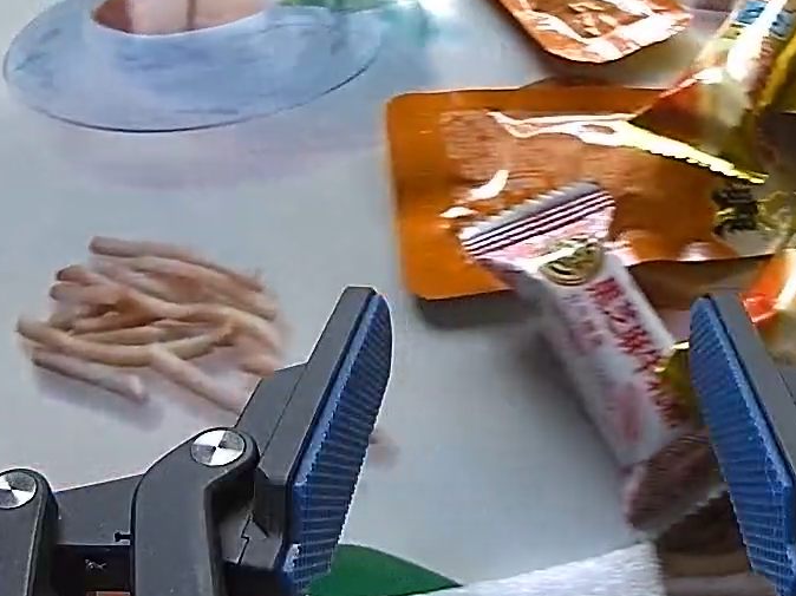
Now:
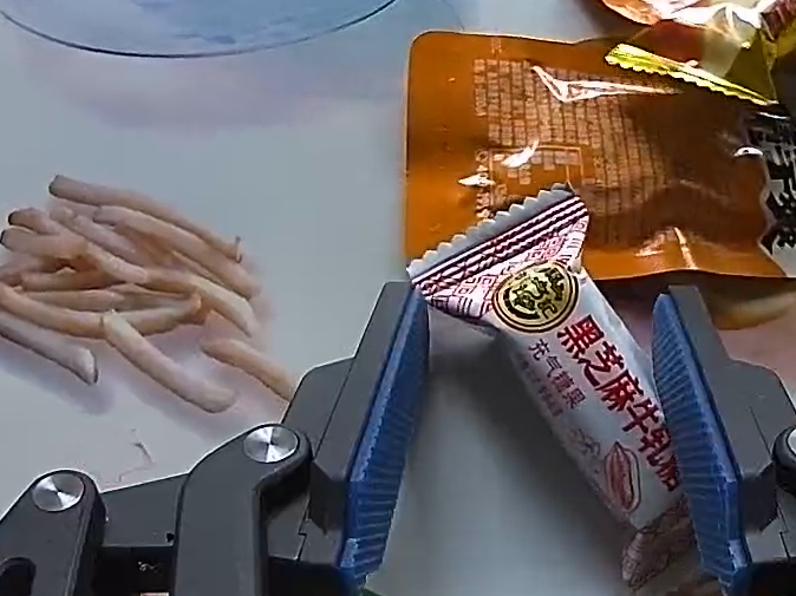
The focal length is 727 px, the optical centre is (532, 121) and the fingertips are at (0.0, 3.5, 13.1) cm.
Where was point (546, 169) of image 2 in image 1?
[515, 194]
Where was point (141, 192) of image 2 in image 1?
[170, 243]
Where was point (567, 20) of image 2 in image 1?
[518, 69]
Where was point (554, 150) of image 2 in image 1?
[520, 178]
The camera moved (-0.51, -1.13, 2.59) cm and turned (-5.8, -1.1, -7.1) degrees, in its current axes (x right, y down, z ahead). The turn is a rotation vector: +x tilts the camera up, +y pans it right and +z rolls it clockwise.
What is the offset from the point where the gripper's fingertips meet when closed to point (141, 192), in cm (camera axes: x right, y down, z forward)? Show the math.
Match in image 1: (170, 243)
Lens distortion: large, but it has little effect on this depth
Corrected for the turn = (170, 243) rotated by (5.8, 1.1, 7.1) degrees = (183, 124)
Shift in y = 124 − 192 = -68 px
Pixels from centre = 124 − 121 = 3 px
Depth = (focal length × move down − pixels from centre × move ahead) ÷ shift = (727 × (-1.13) − 3 × 2.59) ÷ (-68) = (-821.51 − 7.77) ÷ (-68) = -829.28 ÷ (-68) = 12.2 cm
Right of the camera ≈ -7.4 cm
Down from the camera ≈ 1.3 cm
Offset = (right, down, depth) − fingertips = (-7.4, 1.3, 12.2) − (0.0, 3.5, 13.1) = (-7.4, -2.2, -0.9) cm
Would the fingertips close on that exact spot? no
